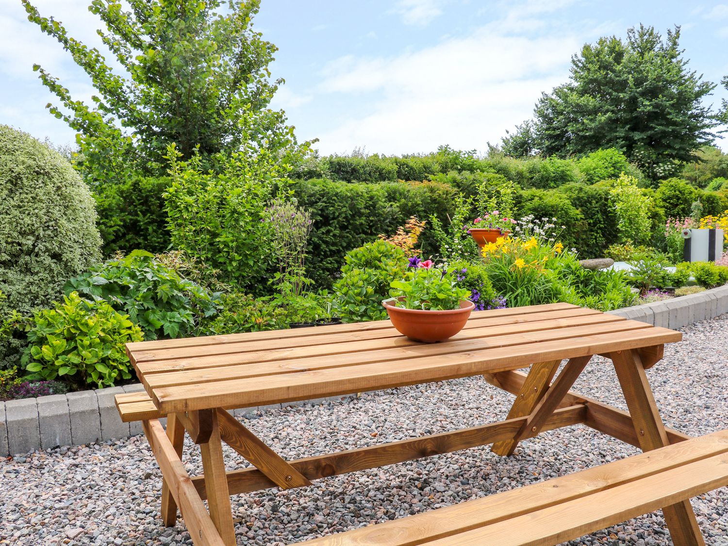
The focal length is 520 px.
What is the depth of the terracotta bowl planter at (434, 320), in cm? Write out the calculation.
Edge pixels: (382, 304), (474, 306)
Real size ≈ 34.0 cm
Size in pixels = √((474 − 382)² + (306 − 304)²) = 92 px
Depth = focal length × real size / size in pixels = 520 × 34.0 / 92 = 192.2 cm
